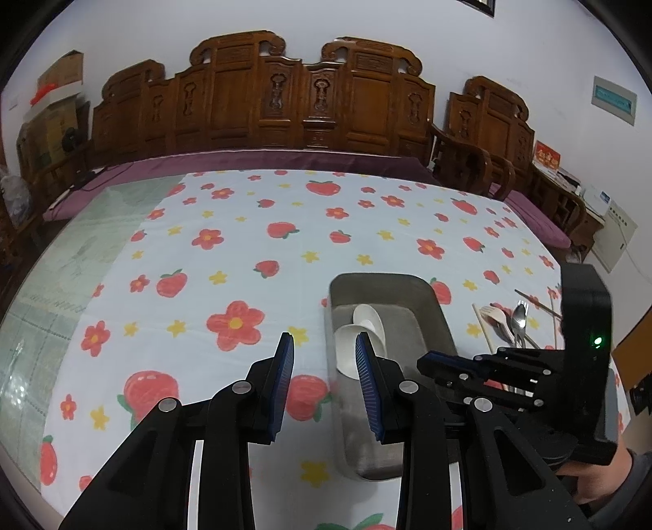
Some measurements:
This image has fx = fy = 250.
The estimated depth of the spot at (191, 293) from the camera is 30 centimetres.
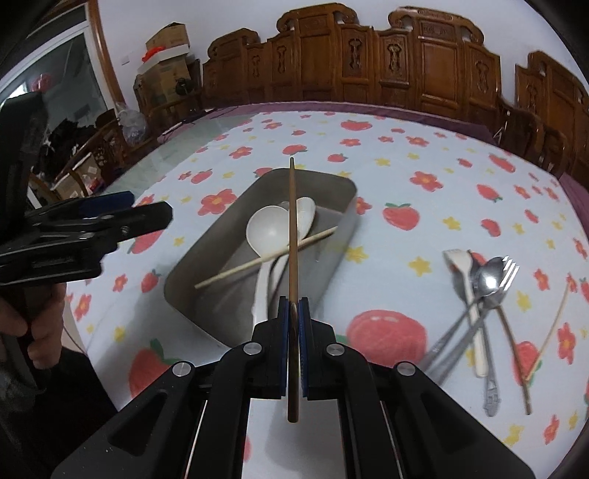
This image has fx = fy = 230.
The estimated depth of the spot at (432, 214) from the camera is 26 centimetres.
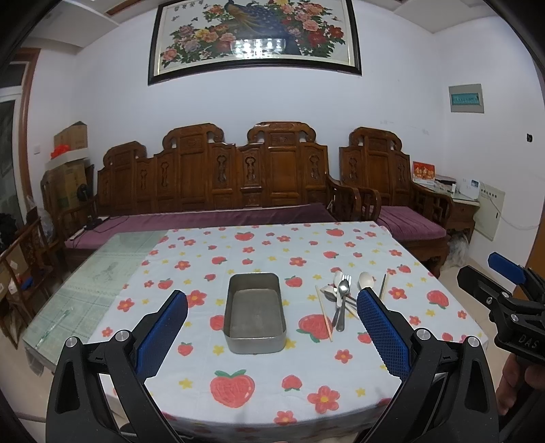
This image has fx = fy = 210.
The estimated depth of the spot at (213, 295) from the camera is 53 centimetres.
